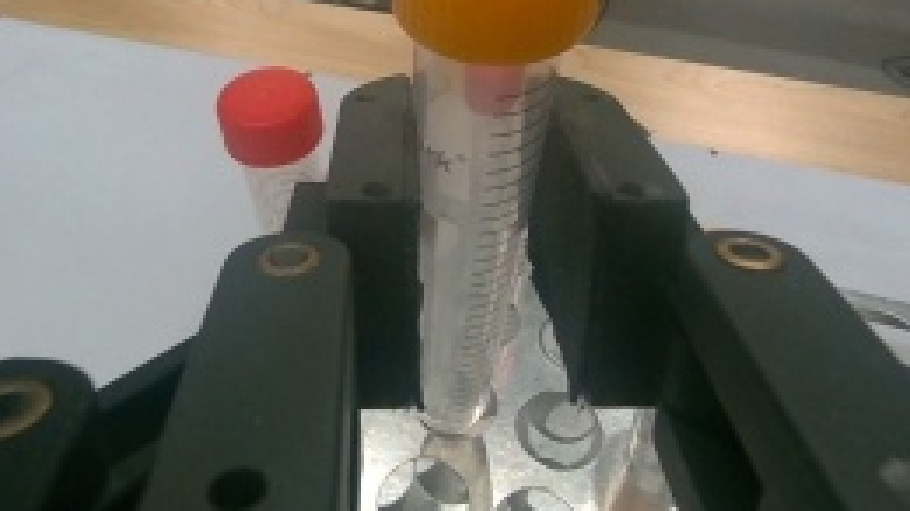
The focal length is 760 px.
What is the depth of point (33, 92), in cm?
38.5
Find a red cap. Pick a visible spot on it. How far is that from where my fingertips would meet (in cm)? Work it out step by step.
Where the fingertips would meet: at (479, 195), depth ≈ 11.2 cm
Red cap: at (267, 99), depth ≈ 15.7 cm
Forward = object depth - fingertip depth = 15.7 - 11.2 = 4.5 cm
Right of the fingertips ≈ -4.0 cm
Down from the fingertips ≈ -1.7 cm
Distance = sqrt(forward^2 + right^2 + down^2) = sqrt(4.5^2 + (-4.0)^2 + (-1.7)^2) = 6.3 cm
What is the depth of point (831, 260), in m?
0.297
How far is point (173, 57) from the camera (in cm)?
40.8
